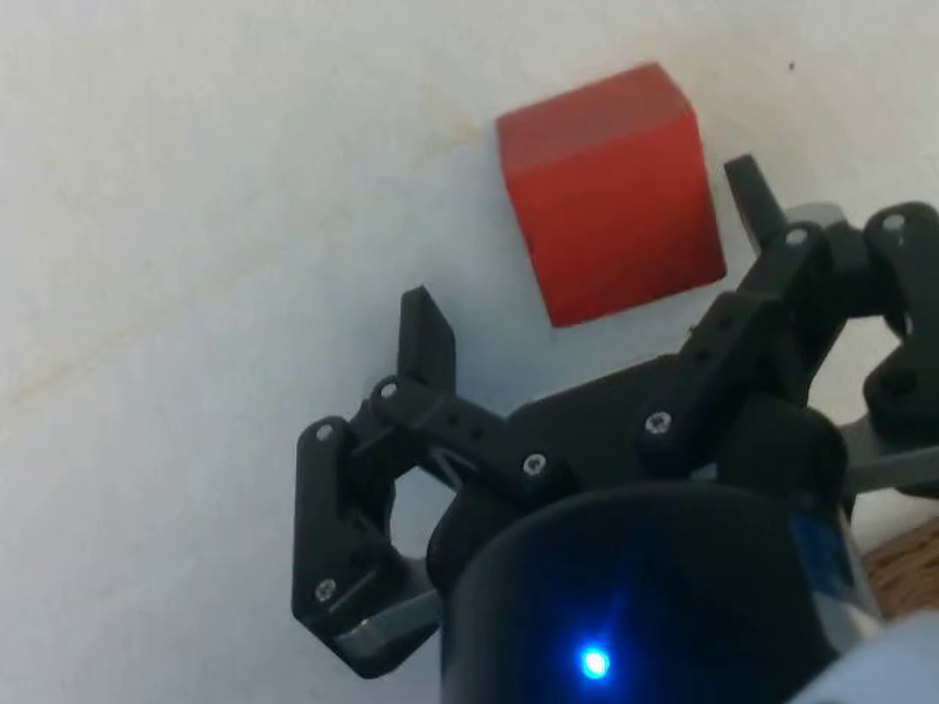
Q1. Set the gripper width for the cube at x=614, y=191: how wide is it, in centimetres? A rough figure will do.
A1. 5 centimetres

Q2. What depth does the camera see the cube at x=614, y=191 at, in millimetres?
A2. 224 millimetres

